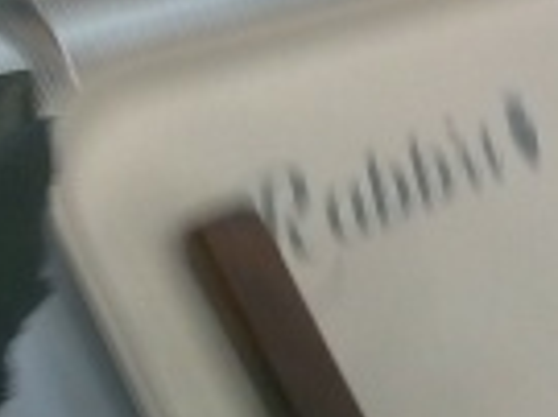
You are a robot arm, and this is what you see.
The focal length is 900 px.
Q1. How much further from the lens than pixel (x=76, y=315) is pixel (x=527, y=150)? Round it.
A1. about 5 centimeters

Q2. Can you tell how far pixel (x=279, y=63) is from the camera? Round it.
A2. about 22 centimeters

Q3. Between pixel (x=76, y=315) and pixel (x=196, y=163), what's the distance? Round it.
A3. about 4 centimeters

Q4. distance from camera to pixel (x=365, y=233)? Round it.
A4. about 21 centimeters

